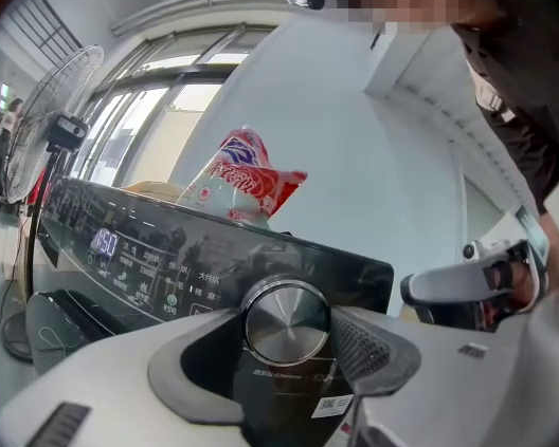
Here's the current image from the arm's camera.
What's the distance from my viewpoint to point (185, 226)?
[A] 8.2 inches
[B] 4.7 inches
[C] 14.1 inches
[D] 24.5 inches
B
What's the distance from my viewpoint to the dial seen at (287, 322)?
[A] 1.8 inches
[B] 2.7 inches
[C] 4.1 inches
C
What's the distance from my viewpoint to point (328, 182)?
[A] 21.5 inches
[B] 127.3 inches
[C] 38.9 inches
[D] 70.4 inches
C
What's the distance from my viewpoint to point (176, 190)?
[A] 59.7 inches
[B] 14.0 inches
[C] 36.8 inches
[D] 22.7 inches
B
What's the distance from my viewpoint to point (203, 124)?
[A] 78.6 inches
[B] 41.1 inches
B
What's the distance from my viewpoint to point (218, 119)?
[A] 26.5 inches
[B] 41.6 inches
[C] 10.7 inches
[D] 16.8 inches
B
